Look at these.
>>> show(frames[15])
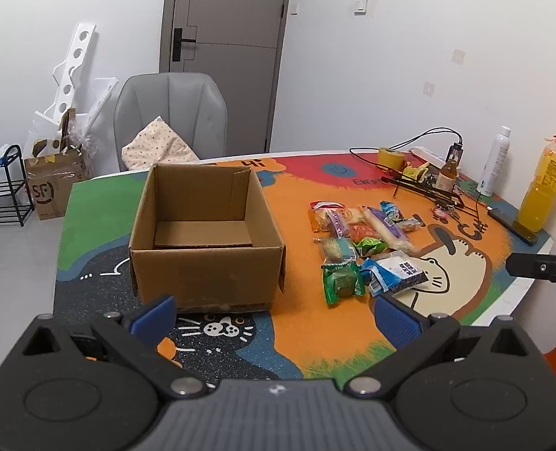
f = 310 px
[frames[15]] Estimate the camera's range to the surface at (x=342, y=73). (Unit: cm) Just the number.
147.2
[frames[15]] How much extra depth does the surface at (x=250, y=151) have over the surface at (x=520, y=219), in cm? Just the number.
168.6
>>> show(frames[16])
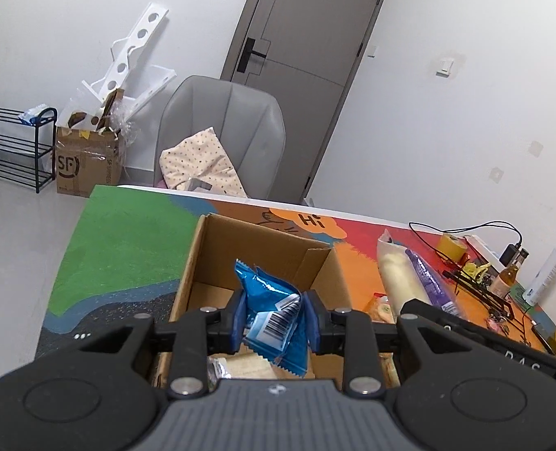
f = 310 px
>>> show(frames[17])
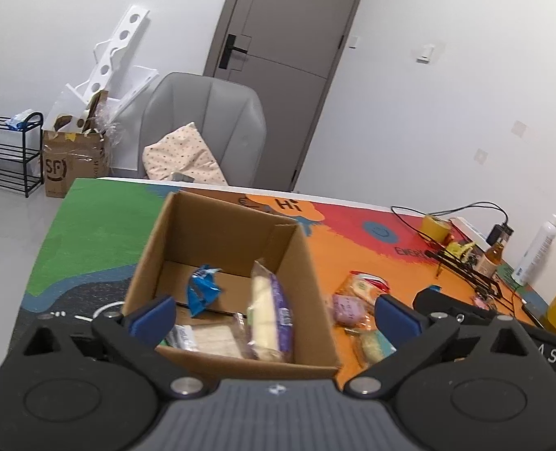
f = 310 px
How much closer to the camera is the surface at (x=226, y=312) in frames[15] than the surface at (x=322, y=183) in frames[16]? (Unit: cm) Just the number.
181.4
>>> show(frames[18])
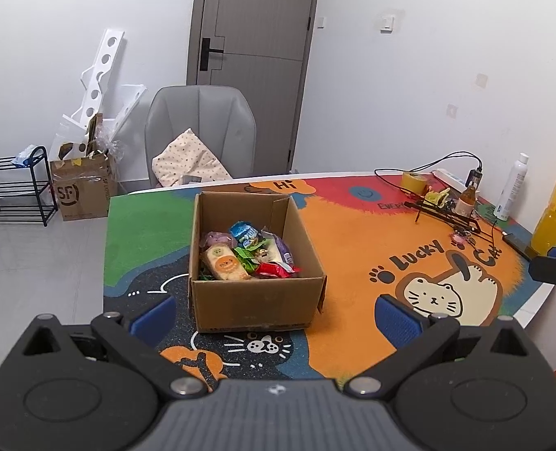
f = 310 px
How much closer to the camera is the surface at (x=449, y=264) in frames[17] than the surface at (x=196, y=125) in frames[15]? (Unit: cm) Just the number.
58.6
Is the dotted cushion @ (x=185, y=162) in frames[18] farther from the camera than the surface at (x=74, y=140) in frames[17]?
no
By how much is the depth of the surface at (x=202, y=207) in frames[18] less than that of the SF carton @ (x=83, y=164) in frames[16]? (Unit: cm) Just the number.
95.1
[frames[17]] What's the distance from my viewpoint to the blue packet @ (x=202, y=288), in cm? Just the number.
29.8
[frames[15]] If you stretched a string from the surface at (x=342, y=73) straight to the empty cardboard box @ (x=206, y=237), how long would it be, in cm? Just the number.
140.4
